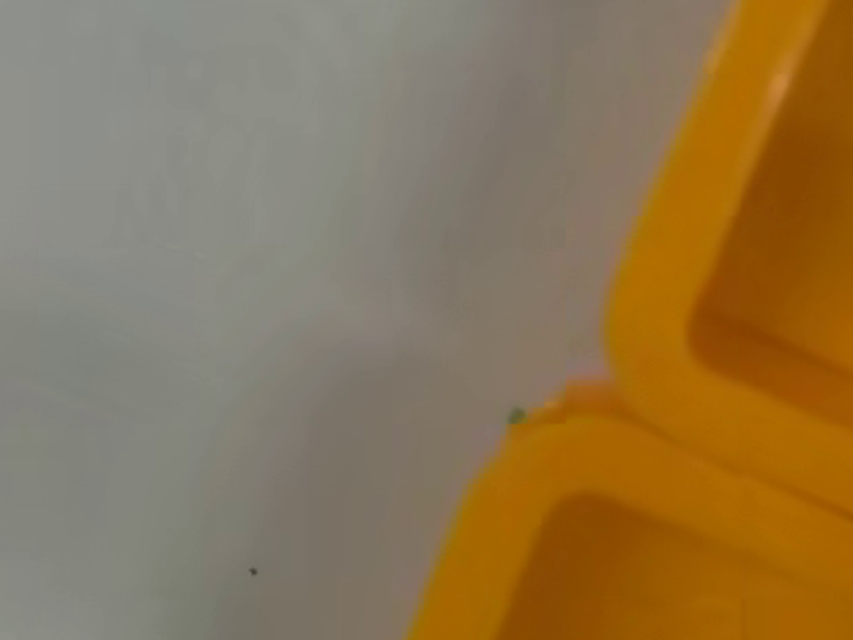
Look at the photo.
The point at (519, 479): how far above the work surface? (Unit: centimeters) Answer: Approx. 6.3 cm.
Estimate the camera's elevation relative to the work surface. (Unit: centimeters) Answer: Approx. 26.7 cm.
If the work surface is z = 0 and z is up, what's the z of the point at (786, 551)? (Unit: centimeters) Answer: Approx. 6.3 cm.
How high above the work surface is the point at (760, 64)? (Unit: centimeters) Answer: Approx. 6.5 cm.
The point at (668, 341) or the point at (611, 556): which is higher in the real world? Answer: The point at (668, 341).
